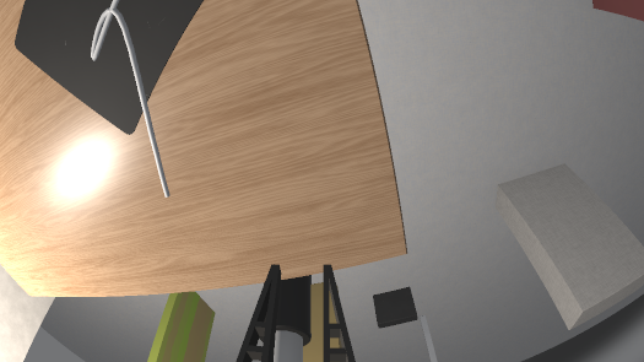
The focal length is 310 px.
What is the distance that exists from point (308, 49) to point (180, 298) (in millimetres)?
1801

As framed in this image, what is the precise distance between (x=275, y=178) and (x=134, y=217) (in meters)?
0.201

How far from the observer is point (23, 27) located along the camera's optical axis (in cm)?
18.9

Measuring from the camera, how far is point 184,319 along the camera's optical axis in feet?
5.156

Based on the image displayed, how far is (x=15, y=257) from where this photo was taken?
1.353 feet

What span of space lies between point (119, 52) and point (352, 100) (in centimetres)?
22.5

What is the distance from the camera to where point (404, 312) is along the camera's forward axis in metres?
1.635

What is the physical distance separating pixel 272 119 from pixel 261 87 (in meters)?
0.032

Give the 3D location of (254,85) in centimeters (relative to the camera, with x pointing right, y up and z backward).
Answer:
(-5.9, 8.3, -25.3)

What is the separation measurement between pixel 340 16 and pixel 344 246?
256 millimetres

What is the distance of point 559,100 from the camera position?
108.8 cm

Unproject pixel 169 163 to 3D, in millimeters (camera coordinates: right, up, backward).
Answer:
(-161, 17, -295)

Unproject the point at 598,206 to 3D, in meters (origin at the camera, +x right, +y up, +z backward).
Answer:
(1.261, -0.131, -0.991)

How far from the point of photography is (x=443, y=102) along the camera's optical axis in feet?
3.659

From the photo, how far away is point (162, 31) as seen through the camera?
218mm

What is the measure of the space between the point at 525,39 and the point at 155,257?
1379 mm

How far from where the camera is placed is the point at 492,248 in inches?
63.69

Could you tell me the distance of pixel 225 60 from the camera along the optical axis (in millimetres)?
239
